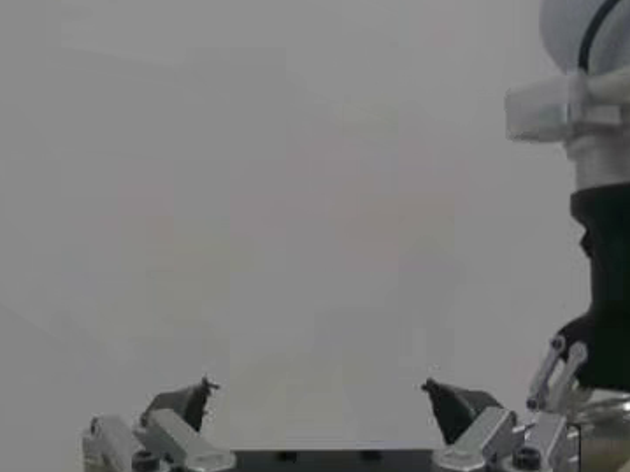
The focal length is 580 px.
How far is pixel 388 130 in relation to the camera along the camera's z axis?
640 millimetres

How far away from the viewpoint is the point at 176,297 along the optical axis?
0.59m

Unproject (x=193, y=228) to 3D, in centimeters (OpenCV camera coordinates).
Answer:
(-12.7, -0.7, 60.0)

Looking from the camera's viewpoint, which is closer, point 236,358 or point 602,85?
point 602,85

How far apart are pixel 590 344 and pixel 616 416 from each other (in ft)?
0.56

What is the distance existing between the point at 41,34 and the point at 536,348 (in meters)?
0.62

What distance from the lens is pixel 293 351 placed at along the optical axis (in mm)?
602

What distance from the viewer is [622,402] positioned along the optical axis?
1.512 feet

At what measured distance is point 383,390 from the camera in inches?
24.05

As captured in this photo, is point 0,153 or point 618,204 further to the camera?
point 0,153

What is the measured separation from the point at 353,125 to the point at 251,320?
235 mm

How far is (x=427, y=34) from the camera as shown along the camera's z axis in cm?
65.6

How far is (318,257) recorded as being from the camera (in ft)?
2.02

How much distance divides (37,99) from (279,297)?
1.058 ft

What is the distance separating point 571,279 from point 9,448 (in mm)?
620

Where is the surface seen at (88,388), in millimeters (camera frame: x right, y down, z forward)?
(-231, 155, 571)

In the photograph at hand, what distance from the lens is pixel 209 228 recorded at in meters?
0.60

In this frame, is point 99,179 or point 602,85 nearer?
point 602,85

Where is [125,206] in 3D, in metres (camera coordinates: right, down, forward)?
(-0.197, -0.031, 0.593)

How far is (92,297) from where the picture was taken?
1.903 ft
